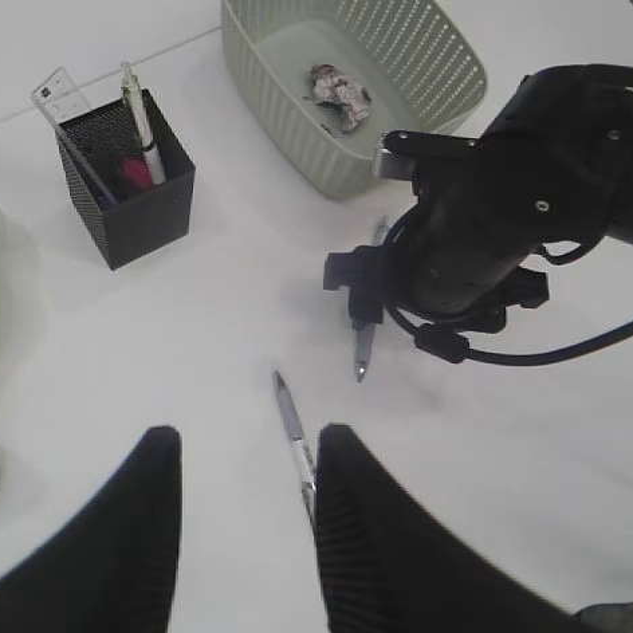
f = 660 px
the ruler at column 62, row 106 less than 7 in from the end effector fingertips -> no
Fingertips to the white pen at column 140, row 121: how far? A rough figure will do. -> About 38 cm.
